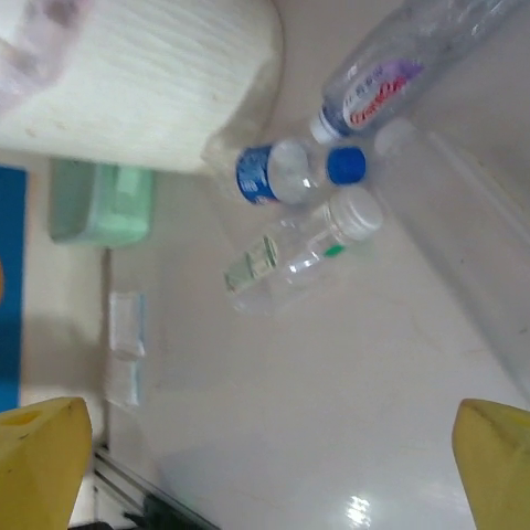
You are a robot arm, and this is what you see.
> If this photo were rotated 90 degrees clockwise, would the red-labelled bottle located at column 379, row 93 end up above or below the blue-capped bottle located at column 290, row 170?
below
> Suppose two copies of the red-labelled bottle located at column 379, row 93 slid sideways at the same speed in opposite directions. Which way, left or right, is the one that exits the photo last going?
left
